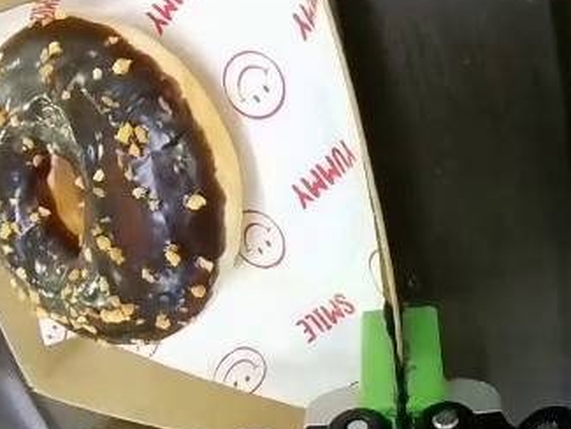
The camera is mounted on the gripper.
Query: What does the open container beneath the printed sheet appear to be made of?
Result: Cardboard or paperboard
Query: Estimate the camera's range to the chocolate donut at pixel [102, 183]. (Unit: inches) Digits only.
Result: 6
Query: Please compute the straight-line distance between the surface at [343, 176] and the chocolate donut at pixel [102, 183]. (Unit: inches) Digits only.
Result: 2
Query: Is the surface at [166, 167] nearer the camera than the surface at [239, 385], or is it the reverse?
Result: surface at [166, 167]
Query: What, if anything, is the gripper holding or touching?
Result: The gripper appears to be grasping the edge of the cardboard box.
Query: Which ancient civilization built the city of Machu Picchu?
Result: Machu Picchu was built by the Inca civilization.
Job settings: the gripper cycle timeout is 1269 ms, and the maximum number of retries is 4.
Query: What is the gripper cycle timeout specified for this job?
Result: The gripper cycle timeout is 1269 ms.
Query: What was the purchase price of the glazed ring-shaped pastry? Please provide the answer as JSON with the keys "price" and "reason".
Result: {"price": null, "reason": "The price cannot be determined from the photo."}
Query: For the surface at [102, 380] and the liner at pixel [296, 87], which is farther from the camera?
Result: surface at [102, 380]
